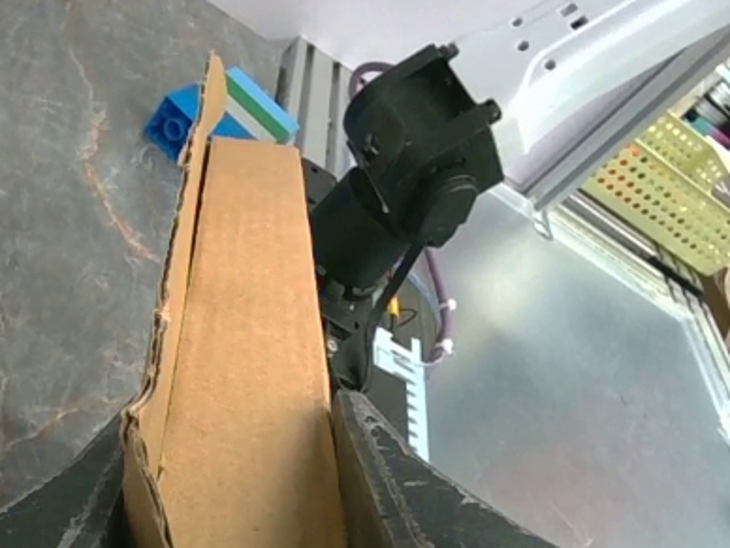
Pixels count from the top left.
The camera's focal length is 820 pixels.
Q1. Which object, point x=382, y=51 or point x=63, y=228, has more distance to the camera?
A1. Point x=382, y=51, by depth.

Q2. Length of the straight line joining point x=382, y=51 and point x=290, y=488?
A2. Around 28 in.

Q3. What's the camera-distance offset of point x=621, y=330 beyond point x=236, y=59?
A3. Something like 6 in.

Q4. distance point x=636, y=215 and point x=621, y=330
A4. Close to 10 in.

Q5. Range to point x=290, y=488?
A5. The camera is 5 in from point x=290, y=488.

